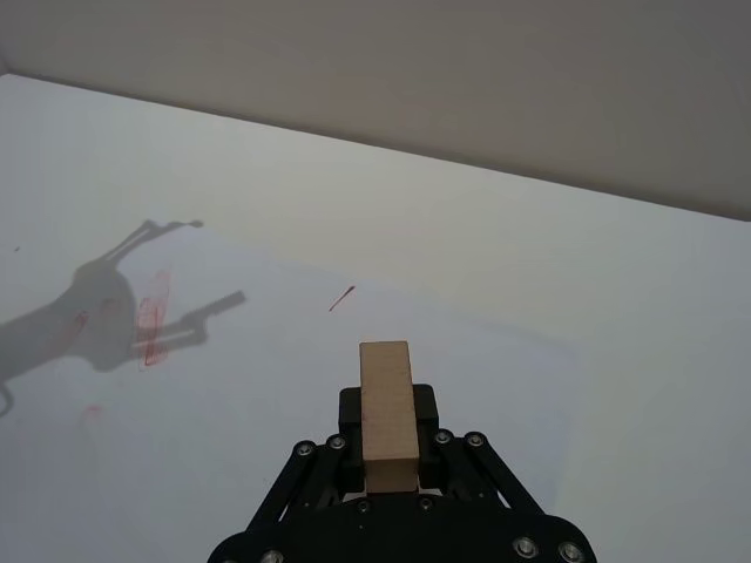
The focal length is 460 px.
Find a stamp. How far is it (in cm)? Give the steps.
Position in the image: (387, 405)
Opposite edges: (360, 418), (415, 415)
Span in pixels = √((415 - 360)² + (418 - 415)²) = 55 px
Actual span ≈ 1.8 cm
Depth = focal length · actual span / span in pixels = 460 · 1.8 / 55 = 15.1 cm
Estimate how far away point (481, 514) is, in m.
0.106
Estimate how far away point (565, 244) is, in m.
0.273
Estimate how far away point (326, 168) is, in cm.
34.9
